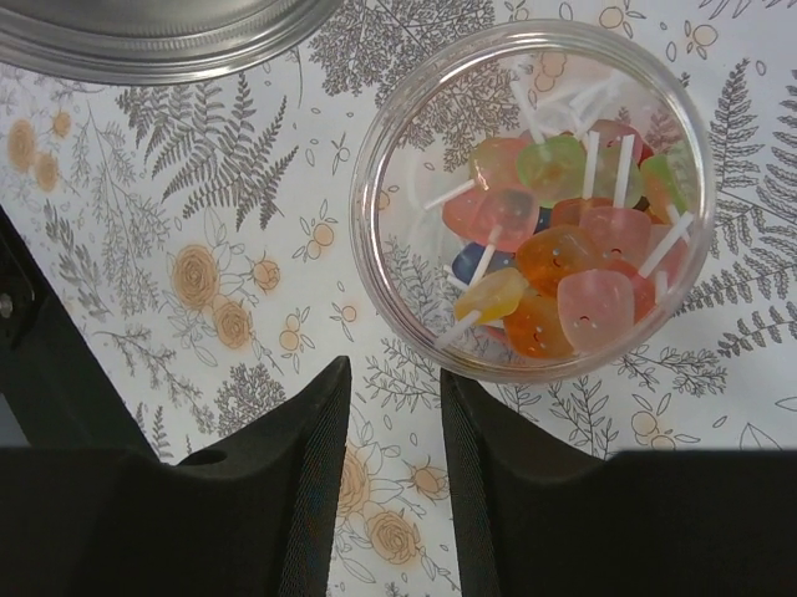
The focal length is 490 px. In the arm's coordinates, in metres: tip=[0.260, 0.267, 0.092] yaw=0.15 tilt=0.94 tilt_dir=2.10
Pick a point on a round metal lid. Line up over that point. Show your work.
Round metal lid: pixel (233, 36)
Going straight down, the gripper lands at: (476, 343)
Offset right in the image ≈ -0.139 m
Offset up in the image ≈ 0.167 m
Image right, in the arm's axes = (cos(yaw), sin(yaw)) = (cos(0.15), sin(0.15)) = (0.989, 0.149)
Image up, in the arm's axes = (-sin(yaw), cos(yaw)) = (-0.149, 0.989)
Move = offset right * image right + offset up * image up = -0.139 * (0.989, 0.149) + 0.167 * (-0.149, 0.989) = (-0.162, 0.144) m
Goal = tip + move = (0.260, 0.267) + (-0.162, 0.144) = (0.098, 0.411) m
Distance to move = sqrt((-0.162)^2 + 0.144^2) = 0.217 m
Lined up to begin with (within 0.02 m)? 0.217 >= 0.02, so no
